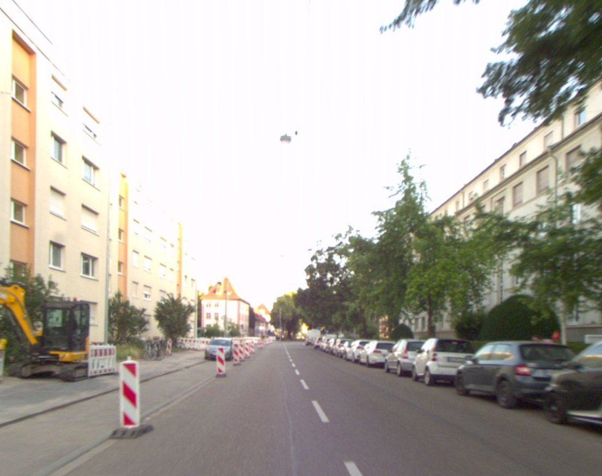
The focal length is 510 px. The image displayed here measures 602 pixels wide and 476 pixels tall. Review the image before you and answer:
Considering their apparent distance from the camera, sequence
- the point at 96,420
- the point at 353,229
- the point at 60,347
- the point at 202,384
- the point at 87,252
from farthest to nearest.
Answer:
1. the point at 353,229
2. the point at 87,252
3. the point at 202,384
4. the point at 60,347
5. the point at 96,420

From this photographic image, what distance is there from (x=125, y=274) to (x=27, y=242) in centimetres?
1947

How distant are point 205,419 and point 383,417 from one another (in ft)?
11.8

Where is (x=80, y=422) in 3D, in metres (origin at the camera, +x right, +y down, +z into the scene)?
(-4.29, 3.54, 9.09)

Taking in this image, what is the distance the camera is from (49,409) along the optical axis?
10.2 meters

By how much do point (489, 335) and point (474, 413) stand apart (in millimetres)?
18620

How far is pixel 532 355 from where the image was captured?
1055 cm

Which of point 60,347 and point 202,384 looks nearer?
point 60,347

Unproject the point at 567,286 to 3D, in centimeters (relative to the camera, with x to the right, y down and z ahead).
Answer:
(867, 168, 1712)

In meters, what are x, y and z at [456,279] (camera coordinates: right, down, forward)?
(8.85, 2.57, 29.95)

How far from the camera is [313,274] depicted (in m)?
56.7

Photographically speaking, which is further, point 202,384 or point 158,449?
point 202,384

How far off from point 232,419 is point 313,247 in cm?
4926

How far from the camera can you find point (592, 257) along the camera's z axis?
17.6 meters

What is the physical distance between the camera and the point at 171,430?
339 inches

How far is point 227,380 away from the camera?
19.0 metres

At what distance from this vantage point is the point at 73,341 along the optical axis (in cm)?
1539

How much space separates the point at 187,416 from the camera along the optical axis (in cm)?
1011

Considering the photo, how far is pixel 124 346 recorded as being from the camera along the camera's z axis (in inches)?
1177

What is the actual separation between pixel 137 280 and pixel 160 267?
23.0 feet

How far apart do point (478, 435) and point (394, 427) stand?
54.9 inches

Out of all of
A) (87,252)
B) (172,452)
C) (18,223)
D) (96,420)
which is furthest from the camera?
(87,252)

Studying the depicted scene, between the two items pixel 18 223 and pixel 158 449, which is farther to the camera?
pixel 18 223
